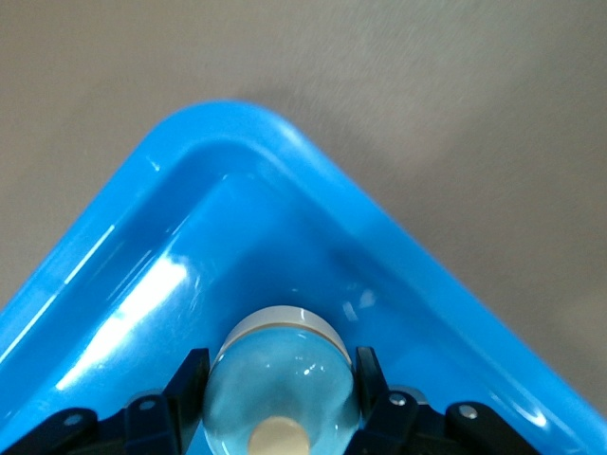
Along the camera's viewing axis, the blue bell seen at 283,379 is 0.12 m out.
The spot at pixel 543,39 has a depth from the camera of 0.15 m.
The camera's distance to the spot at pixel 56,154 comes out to 0.15 m.
